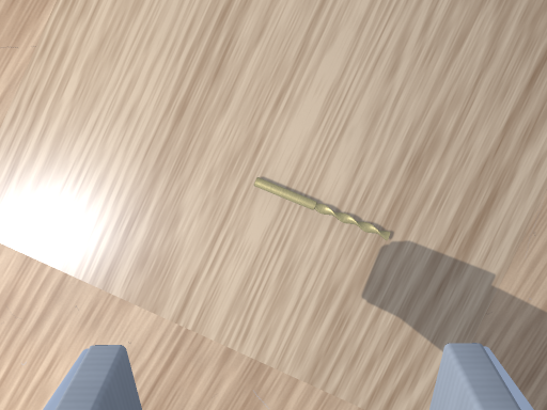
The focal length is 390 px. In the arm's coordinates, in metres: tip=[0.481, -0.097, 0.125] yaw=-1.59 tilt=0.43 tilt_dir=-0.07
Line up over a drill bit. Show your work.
Drill bit: pixel (316, 206)
Where the gripper would land: (277, 282)
Gap right in the picture ≈ 0.020 m
Gap up in the picture ≈ 0.039 m
Picture right, in the arm's axes = (cos(yaw), sin(yaw)) = (cos(-1.59), sin(-1.59)) = (-0.019, -1.000)
Picture up, in the arm's axes = (-sin(yaw), cos(yaw)) = (1.000, -0.019)
Move = gap right × picture right + gap up × picture up = 0.020 × (-0.019, -1.000) + 0.039 × (1.000, -0.019) = (0.039, -0.021) m
Target = tip + move = (0.481, -0.097) + (0.039, -0.021) = (0.520, -0.118) m
Distance to move = √(0.039² + (-0.021)²) = 0.044 m
Lined up already (within 0.02 m)? 0.044 ≥ 0.02, so no
